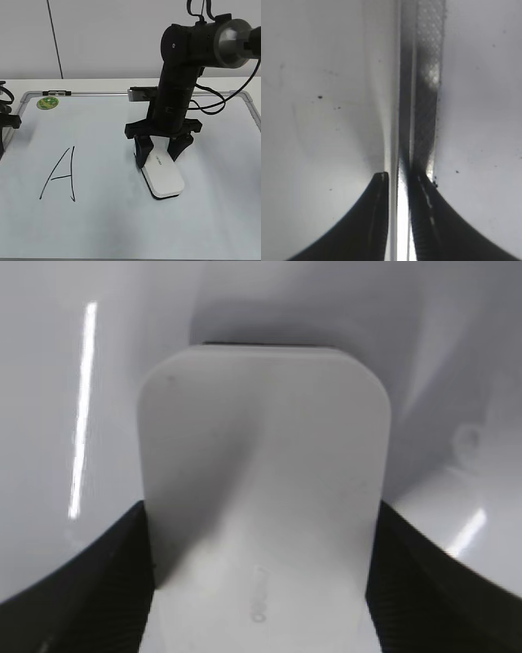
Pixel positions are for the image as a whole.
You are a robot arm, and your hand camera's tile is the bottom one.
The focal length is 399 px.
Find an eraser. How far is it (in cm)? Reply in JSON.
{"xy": [261, 473], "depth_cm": 10.1}
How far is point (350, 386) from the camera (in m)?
0.094
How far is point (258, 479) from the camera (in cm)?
10.2
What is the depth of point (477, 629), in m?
0.061
